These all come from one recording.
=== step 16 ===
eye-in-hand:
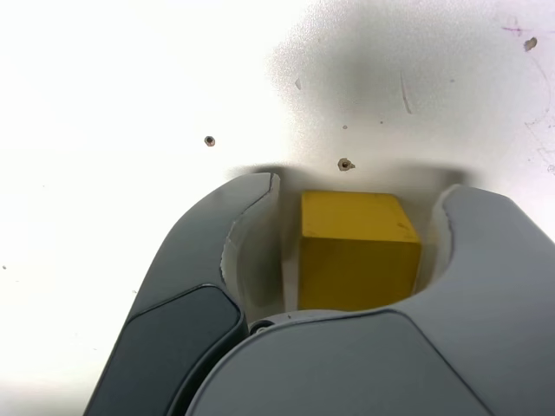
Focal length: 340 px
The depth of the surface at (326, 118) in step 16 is 13.4 centimetres.
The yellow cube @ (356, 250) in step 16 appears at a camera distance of 11.1 centimetres.
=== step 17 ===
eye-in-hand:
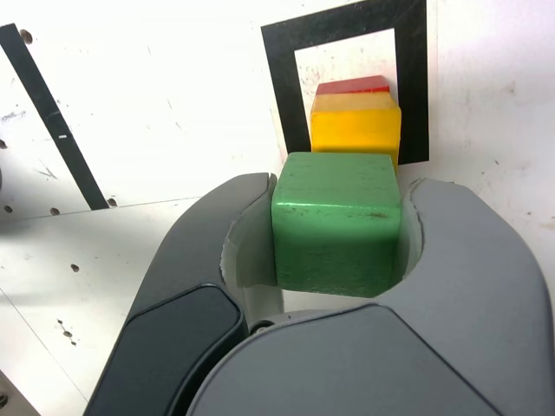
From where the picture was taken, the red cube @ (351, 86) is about 19.5 centimetres away.
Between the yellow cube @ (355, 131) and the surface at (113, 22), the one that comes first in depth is the yellow cube @ (355, 131).
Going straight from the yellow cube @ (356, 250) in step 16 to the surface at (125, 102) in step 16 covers 10.8 centimetres.
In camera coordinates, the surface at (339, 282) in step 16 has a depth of 11.6 centimetres.
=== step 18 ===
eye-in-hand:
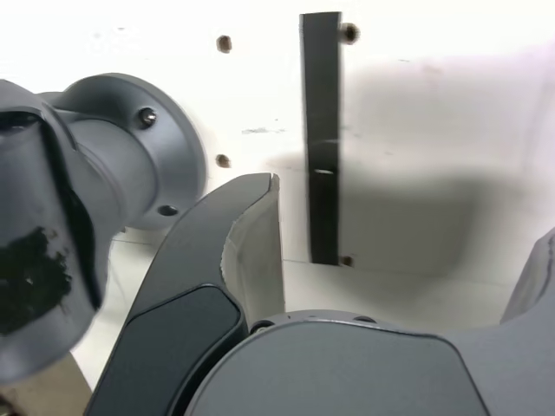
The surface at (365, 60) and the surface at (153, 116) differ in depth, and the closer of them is the surface at (365, 60).
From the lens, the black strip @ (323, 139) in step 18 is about 18.8 centimetres away.
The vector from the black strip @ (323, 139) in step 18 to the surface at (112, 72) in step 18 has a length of 13.1 centimetres.
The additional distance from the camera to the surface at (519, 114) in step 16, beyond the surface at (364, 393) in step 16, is 7.9 centimetres.
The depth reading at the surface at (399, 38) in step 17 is 20.3 centimetres.
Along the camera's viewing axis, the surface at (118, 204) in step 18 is 17.4 centimetres out.
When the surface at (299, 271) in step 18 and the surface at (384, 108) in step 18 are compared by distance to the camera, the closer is the surface at (384, 108) in step 18.
